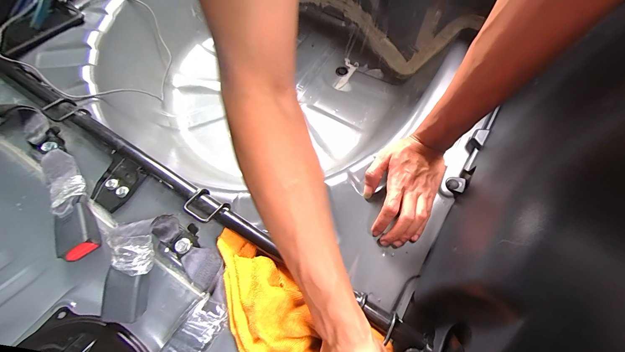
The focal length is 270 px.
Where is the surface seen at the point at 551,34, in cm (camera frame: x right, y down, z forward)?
(19.8, -11.7, 22.6)

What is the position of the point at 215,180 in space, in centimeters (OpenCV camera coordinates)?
(-22.4, 1.1, 63.5)

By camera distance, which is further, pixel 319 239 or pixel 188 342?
pixel 188 342

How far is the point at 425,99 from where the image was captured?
0.509 metres

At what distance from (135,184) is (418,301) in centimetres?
45.9

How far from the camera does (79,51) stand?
581 millimetres

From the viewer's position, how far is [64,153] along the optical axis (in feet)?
1.499

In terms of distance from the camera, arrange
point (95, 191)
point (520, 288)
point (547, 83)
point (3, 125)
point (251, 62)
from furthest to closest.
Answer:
point (3, 125) > point (95, 191) > point (547, 83) > point (520, 288) > point (251, 62)

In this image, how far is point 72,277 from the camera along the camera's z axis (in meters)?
0.420

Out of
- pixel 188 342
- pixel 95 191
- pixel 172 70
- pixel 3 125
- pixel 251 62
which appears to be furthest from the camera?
pixel 172 70

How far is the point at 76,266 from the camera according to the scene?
16.80 inches

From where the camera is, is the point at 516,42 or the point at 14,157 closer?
the point at 516,42

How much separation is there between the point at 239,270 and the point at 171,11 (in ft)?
2.240

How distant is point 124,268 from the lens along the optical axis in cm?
36.1

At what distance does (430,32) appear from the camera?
0.622 meters

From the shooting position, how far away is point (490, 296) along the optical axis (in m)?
0.244

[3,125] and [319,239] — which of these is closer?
[319,239]

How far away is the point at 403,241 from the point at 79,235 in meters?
0.470

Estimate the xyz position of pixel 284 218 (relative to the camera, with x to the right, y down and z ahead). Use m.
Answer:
(-0.025, 0.039, 0.250)

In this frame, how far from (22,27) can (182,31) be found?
1.005ft

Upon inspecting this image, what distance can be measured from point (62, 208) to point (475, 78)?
1.974ft

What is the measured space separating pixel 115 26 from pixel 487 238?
0.815 meters

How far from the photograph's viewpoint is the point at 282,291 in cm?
35.3
